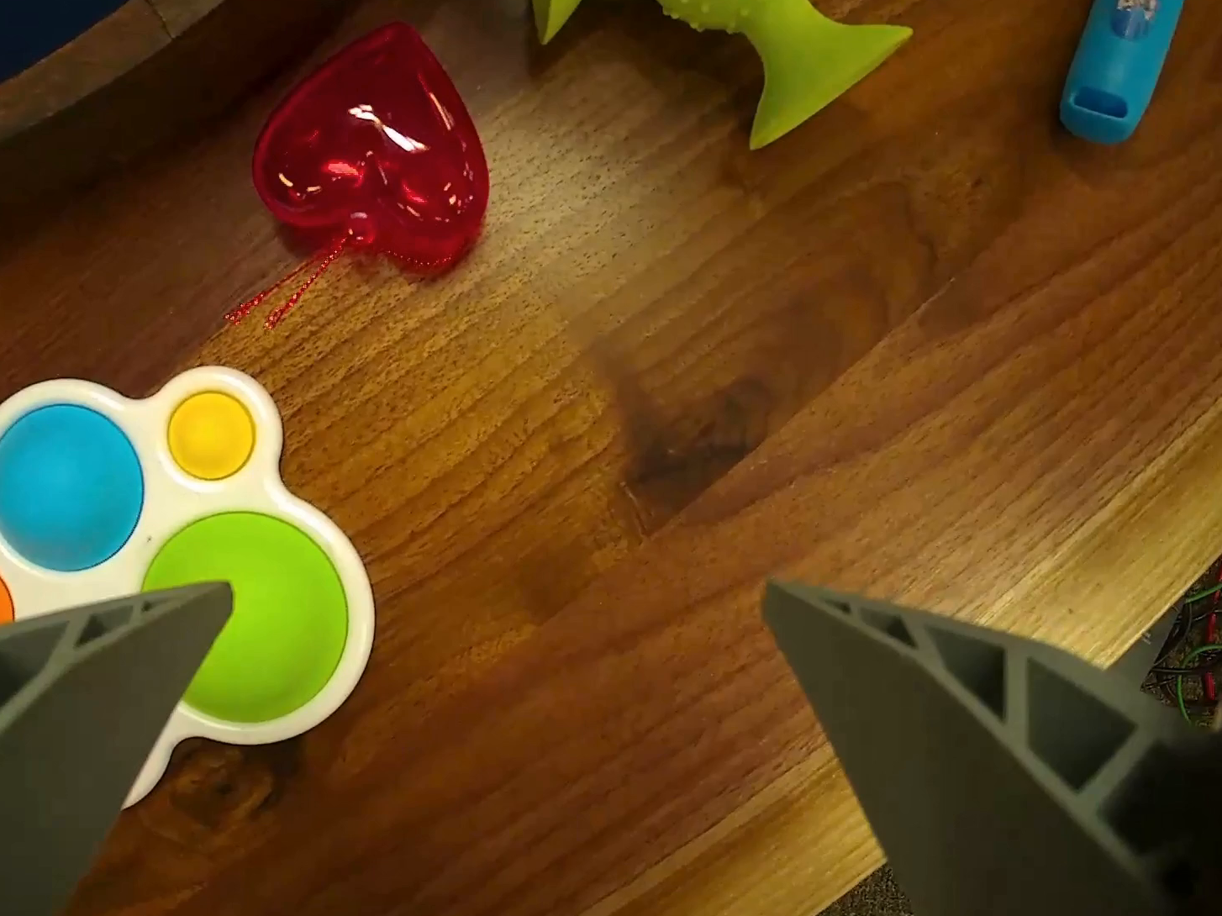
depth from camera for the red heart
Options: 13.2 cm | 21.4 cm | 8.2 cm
21.4 cm
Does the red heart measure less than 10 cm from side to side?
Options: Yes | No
Yes
